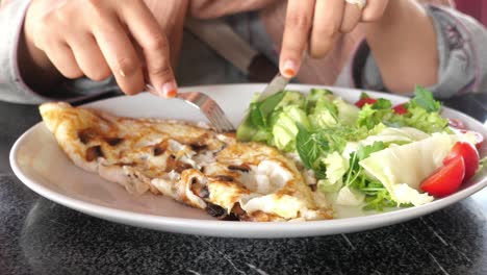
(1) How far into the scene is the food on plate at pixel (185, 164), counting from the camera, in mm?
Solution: Approx. 592 mm
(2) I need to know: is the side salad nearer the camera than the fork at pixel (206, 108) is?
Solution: Yes
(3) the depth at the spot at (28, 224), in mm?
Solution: Approx. 538 mm
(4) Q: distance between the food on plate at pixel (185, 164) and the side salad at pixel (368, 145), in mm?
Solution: Approx. 110 mm
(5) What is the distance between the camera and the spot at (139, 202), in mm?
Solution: Approx. 553 mm
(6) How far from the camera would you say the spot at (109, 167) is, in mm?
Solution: Approx. 581 mm
